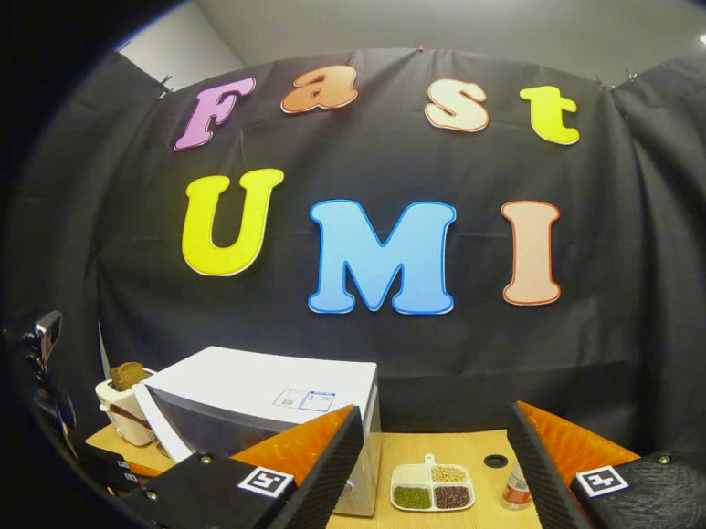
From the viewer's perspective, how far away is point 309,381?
48.1 centimetres

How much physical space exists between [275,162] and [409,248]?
44.6cm

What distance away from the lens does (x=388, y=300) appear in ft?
2.191

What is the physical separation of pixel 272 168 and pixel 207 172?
229 millimetres

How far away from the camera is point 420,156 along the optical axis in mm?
677

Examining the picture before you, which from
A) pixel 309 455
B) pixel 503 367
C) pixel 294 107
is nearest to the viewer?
pixel 309 455

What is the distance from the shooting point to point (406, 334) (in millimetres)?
653

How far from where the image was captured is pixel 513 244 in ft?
2.027

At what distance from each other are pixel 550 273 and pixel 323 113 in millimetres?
778

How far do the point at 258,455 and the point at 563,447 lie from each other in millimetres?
121

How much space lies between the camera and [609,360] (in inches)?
19.03

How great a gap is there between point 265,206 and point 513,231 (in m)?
0.623

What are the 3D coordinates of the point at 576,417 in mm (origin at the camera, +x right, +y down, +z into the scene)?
(575, 478, 508)

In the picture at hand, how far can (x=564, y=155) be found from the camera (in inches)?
23.49

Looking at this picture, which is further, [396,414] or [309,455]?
[396,414]

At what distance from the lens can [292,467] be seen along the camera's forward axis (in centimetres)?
8.1

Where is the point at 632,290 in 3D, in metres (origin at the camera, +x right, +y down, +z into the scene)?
(0.685, 0.061, 0.474)

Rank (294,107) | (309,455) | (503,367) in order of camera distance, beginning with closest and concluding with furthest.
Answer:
(309,455)
(503,367)
(294,107)

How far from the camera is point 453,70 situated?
689mm

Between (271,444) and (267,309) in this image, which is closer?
(271,444)

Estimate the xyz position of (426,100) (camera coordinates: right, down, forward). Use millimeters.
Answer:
(167, -531, 685)

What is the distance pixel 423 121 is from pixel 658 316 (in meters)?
0.832

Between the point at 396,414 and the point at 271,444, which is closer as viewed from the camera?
the point at 271,444
